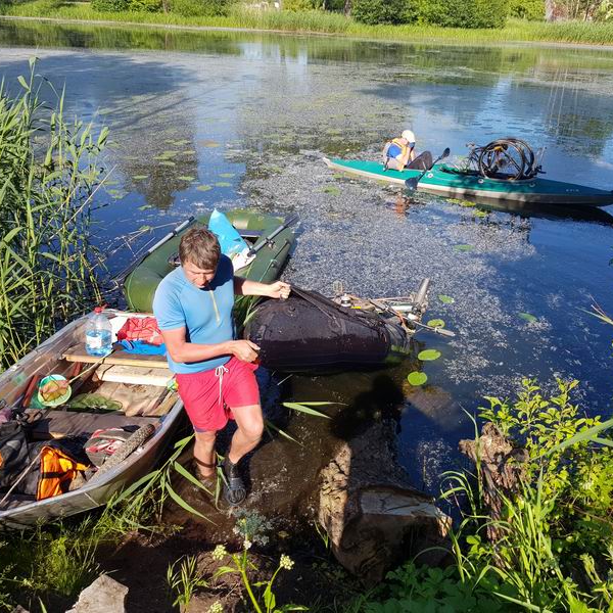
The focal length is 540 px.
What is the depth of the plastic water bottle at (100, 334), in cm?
395.3
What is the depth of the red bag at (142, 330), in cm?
427.3
